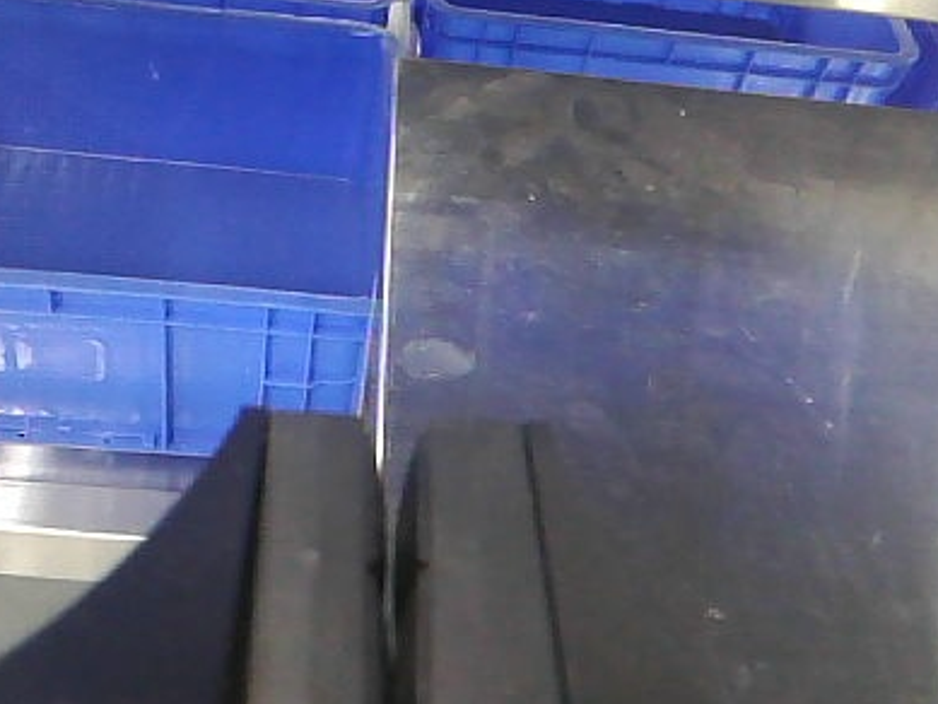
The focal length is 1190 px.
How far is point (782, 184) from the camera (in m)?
0.476
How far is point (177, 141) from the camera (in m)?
1.063
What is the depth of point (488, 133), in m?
0.482
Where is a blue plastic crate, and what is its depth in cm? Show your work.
Pixel: (483, 18)
Edge pixels: (421, 10), (910, 64)
Apparent size = √((910 - 421)² + (64 - 10)²) = 492 px
Real size ≈ 40.3 cm
Distance = focal length × real size / apparent size = 1190 × 40.3 / 492 = 97.5 cm
